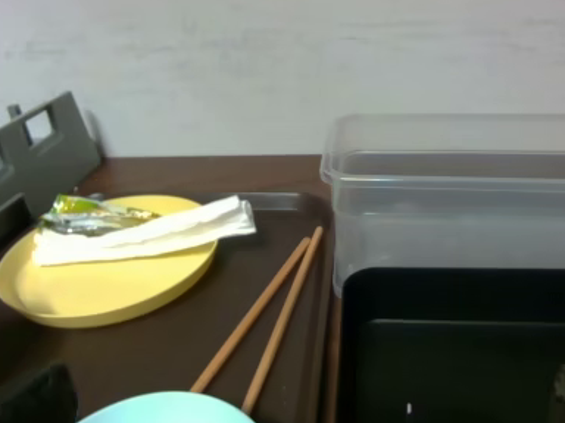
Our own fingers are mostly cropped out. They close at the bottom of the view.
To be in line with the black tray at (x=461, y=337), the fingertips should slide 10.7 cm to the right.
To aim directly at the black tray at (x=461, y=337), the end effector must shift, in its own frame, down.
